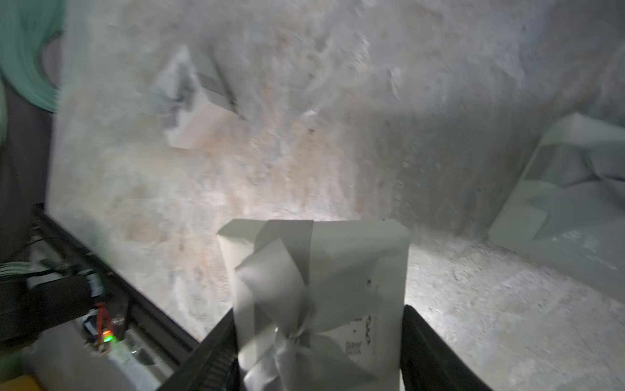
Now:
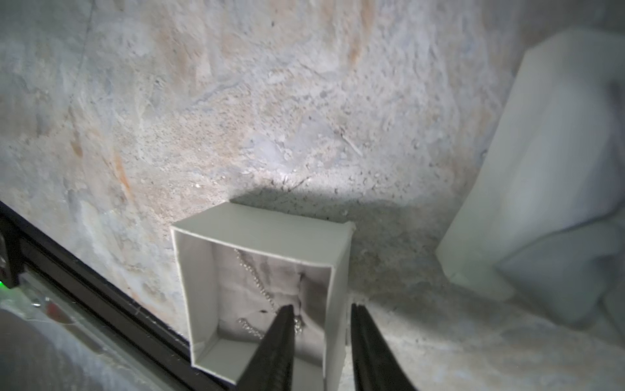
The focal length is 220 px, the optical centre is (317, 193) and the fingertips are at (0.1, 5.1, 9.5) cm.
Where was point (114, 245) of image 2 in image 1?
[191, 303]
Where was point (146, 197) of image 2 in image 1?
[214, 271]
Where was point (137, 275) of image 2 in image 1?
[202, 321]
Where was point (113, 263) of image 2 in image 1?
[188, 315]
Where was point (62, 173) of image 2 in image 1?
[169, 261]
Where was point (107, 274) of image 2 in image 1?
[184, 323]
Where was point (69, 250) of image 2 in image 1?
[162, 309]
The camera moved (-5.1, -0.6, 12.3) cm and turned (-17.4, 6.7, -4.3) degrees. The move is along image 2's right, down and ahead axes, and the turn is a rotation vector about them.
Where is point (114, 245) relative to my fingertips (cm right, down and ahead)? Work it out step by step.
Same point in image 1: (191, 303)
Lens distortion: small
Corrected for the turn = (191, 303) rotated by (17.4, -6.7, 4.3) degrees = (163, 223)
Parallax in x = 163 − 114 = 49 px
Pixels from centre = 163 − 317 = -154 px
Depth = (focal length × move right − pixels from centre × move ahead) ÷ parallax = (220 × (-5.1) − (-154) × 12.3) ÷ 49 = (-1122 − (-1894.2)) ÷ 49 = 772.2 ÷ 49 = 15.8 cm
Right of the camera ≈ -14.7 cm
Down from the camera ≈ 3.5 cm
From the fingertips = (right, down, depth) − fingertips = (-14.7, 3.5, 15.8) − (0.1, 5.1, 9.5) = (-14.8, -1.6, 6.3) cm
Is that point where the fingertips would close? no
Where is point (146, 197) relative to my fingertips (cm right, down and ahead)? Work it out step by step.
Same point in image 1: (214, 271)
Lens distortion: small
Corrected for the turn = (214, 271) rotated by (17.4, -6.7, 4.3) degrees = (184, 195)
Parallax in x = 184 − 146 = 38 px
Pixels from centre = 184 − 317 = -133 px
Depth = (focal length × move right − pixels from centre × move ahead) ÷ parallax = (220 × (-5.1) − (-133) × 12.3) ÷ 38 = (-1122 − (-1635.9)) ÷ 38 = 513.9 ÷ 38 = 13.5 cm
Right of the camera ≈ -10.6 cm
Down from the camera ≈ 0.2 cm
From the fingertips = (right, down, depth) − fingertips = (-10.6, 0.2, 13.5) − (0.1, 5.1, 9.5) = (-10.7, -4.9, 4.0) cm
Is that point where the fingertips would close? no
